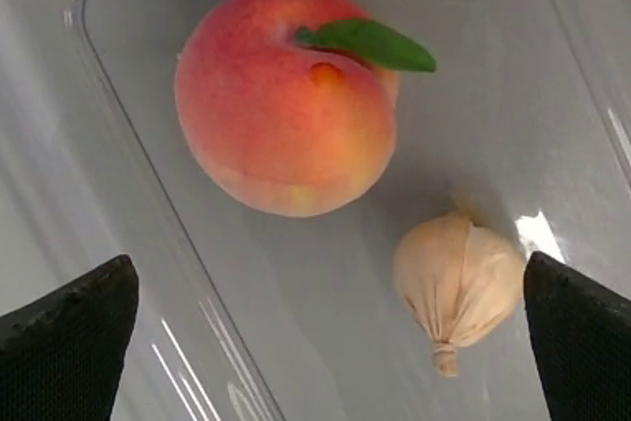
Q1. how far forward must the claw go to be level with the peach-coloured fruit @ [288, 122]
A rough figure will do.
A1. Approx. 2 in

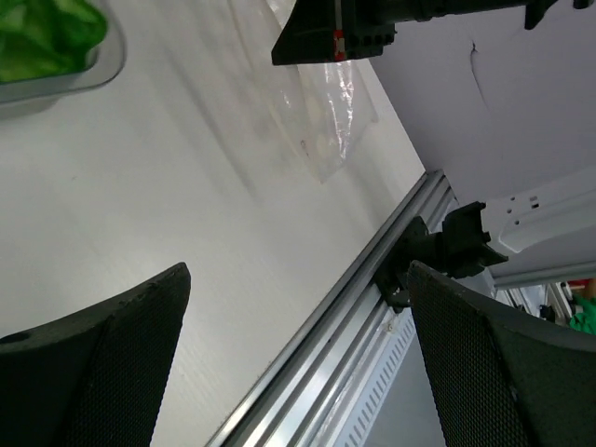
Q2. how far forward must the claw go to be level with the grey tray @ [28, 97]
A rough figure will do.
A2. Approx. 4 in

